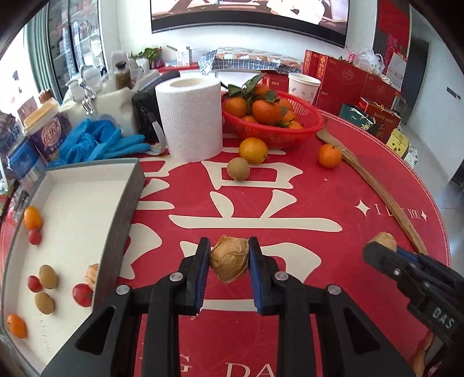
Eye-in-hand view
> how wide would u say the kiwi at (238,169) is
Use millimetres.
Width-wise, the kiwi at (238,169) comes in at 27 mm.
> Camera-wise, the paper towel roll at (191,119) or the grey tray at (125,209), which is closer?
In this photo, of the paper towel roll at (191,119) and the grey tray at (125,209), the one closer to the camera is the grey tray.
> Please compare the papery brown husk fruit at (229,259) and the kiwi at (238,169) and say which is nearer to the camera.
From the camera's viewpoint, the closer of the papery brown husk fruit at (229,259) and the kiwi at (238,169) is the papery brown husk fruit.
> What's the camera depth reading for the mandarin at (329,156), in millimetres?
The camera is separated from the mandarin at (329,156) by 213 mm.
